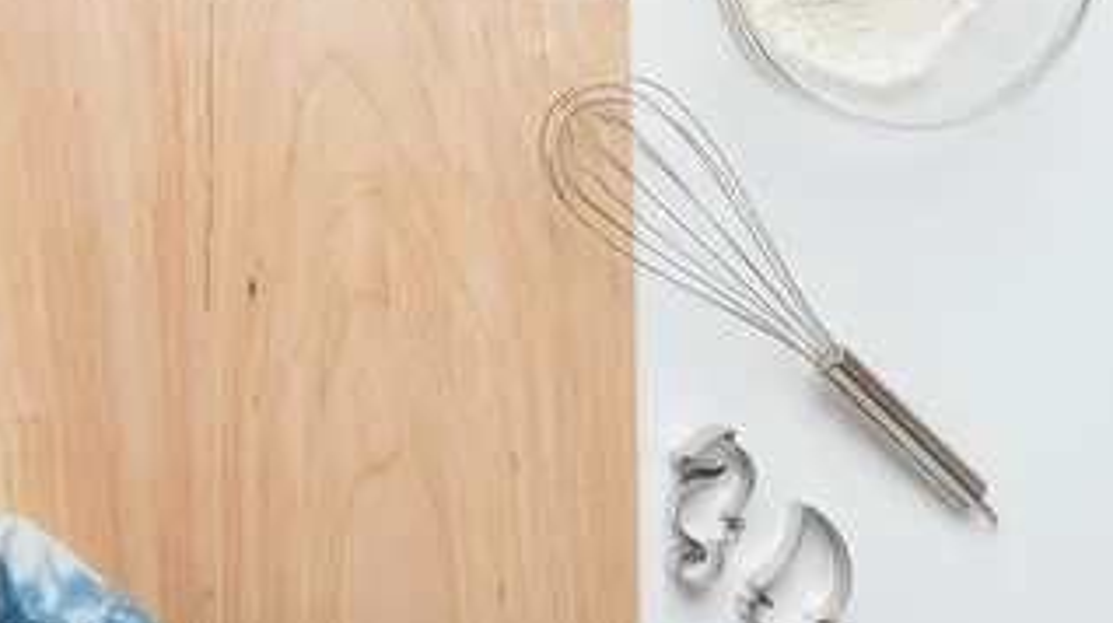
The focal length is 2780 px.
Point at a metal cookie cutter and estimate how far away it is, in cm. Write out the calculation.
Position in the image: (691, 481)
Edge pixels: (694, 586), (719, 425)
Apparent span = sqrt((719 - 694)^2 + (586 - 425)^2) = 163 px
True span: about 7.0 cm
Distance = focal length * true span / apparent span = 2780 * 7.0 / 163 = 119.4 cm
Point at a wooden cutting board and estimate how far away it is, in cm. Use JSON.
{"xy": [264, 225], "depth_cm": 119.6}
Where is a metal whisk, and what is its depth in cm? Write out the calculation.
Position in the image: (715, 246)
Edge pixels: (565, 96), (999, 523)
Apparent span = sqrt((999 - 565)^2 + (523 - 96)^2) = 609 px
True span: about 26.5 cm
Distance = focal length * true span / apparent span = 2780 * 26.5 / 609 = 121.0 cm
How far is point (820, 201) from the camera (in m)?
1.215
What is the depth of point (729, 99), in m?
1.211
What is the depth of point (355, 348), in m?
1.198
